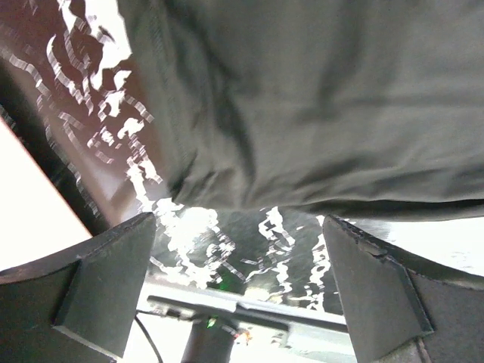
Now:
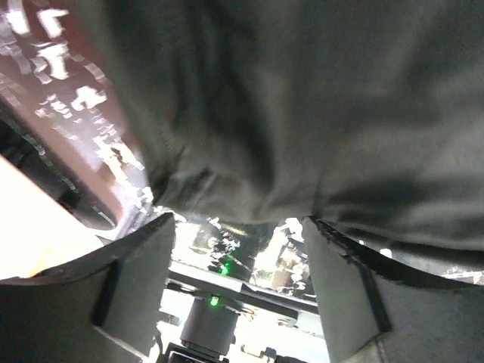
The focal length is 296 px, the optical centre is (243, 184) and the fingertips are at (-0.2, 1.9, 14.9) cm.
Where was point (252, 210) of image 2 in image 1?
[241, 195]
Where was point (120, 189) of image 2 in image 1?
[138, 205]
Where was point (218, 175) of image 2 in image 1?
[219, 173]
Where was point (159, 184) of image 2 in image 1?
[175, 187]
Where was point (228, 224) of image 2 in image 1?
[224, 226]
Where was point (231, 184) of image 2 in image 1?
[227, 175]
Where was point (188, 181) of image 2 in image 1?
[197, 181]
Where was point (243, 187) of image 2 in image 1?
[235, 175]
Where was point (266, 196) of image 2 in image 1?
[252, 183]
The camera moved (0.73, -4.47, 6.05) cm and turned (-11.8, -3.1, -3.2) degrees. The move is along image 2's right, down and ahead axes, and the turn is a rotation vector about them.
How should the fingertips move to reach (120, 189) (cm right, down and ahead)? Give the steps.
Match in image 1: (138, 205)
Lens distortion: small
Corrected for the turn = (138, 205) rotated by (11.8, 3.1, 3.2) degrees = (156, 139)
Parallax in y = 139 - 189 = -50 px
Pixels from centre = 139 - 184 = -45 px
Depth = (focal length * move down - pixels from centre * move ahead) / parallax = (296 * (-4.47) - (-45) * 6.05) / (-50) = (-1323.12 - (-272.25)) / (-50) = -1050.87 / (-50) = 21.0 cm
Right of the camera = (x - centre x) * depth / focal length = (120 - 243) * 21.0 / 296 = -8.7 cm
Down from the camera = (y - centre y) * depth / focal length = (189 - 184) * 21.0 / 296 = 0.4 cm
From the fingertips = (right, down, depth) - fingertips = (-8.7, 0.4, 21.0) - (-0.2, 1.9, 14.9) = (-8.5, -1.5, 6.1) cm
If I closed now, would that point be between the fingertips? no
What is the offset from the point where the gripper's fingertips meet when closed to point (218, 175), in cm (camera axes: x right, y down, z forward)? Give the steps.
Match in image 1: (219, 173)
Lens distortion: small
Corrected for the turn = (219, 173) rotated by (11.8, 3.1, 3.2) degrees = (237, 110)
Parallax in y = 110 - 175 = -65 px
Pixels from centre = 110 - 184 = -74 px
Depth = (focal length * move down - pixels from centre * move ahead) / parallax = (296 * (-4.47) - (-74) * 6.05) / (-65) = (-1323.12 - (-447.7)) / (-65) = -875.42 / (-65) = 13.5 cm
Right of the camera = (x - centre x) * depth / focal length = (218 - 243) * 13.5 / 296 = -1.1 cm
Down from the camera = (y - centre y) * depth / focal length = (175 - 184) * 13.5 / 296 = -0.4 cm
From the fingertips = (right, down, depth) - fingertips = (-1.1, -0.4, 13.5) - (-0.2, 1.9, 14.9) = (-0.9, -2.3, -1.4) cm
If I closed now, would that point be between the fingertips? no
